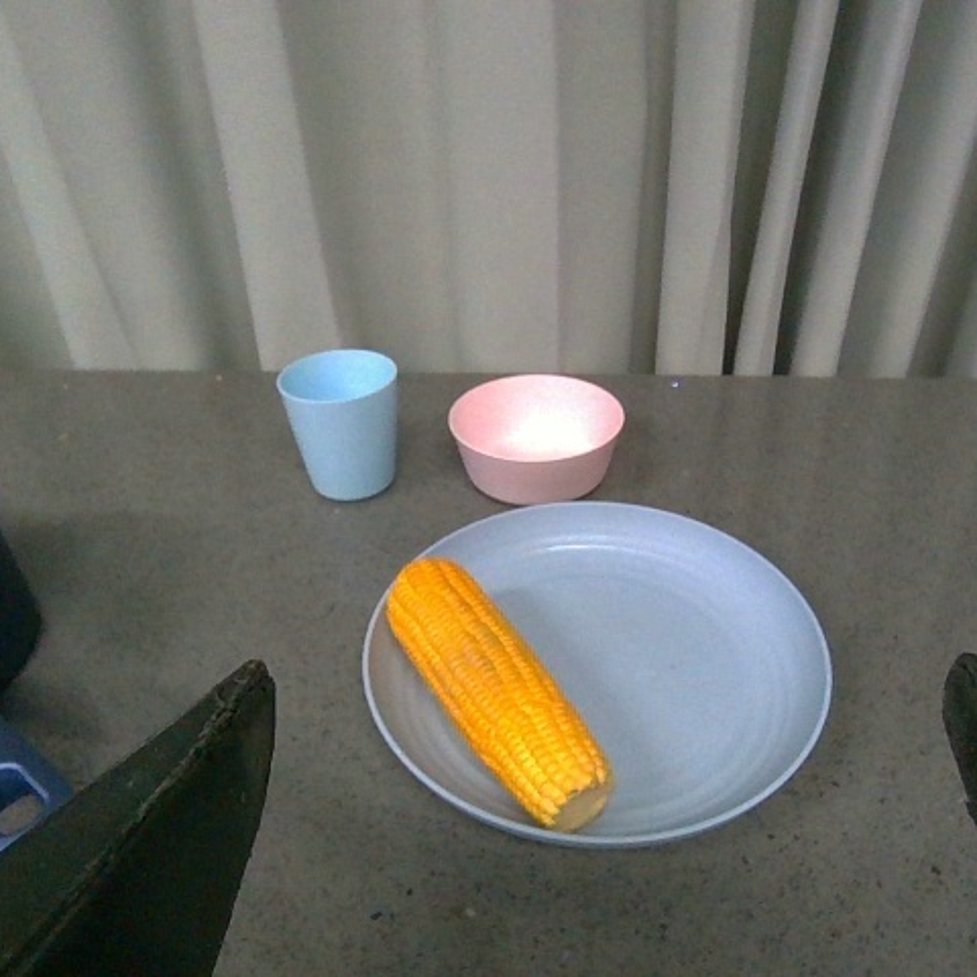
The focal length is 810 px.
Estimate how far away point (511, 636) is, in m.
0.374
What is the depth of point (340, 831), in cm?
34.4
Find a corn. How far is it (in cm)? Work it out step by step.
Location: (495, 691)
Opposite edges: (454, 726), (540, 664)
Span in pixels = √((540 - 454)² + (726 - 664)²) = 106 px
Actual span ≈ 4.6 cm
Distance from the camera = focal length × actual span / span in pixels = 810 × 4.6 / 106 = 35.2 cm
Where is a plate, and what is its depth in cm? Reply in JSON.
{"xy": [703, 652], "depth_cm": 42.5}
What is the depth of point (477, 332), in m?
0.694
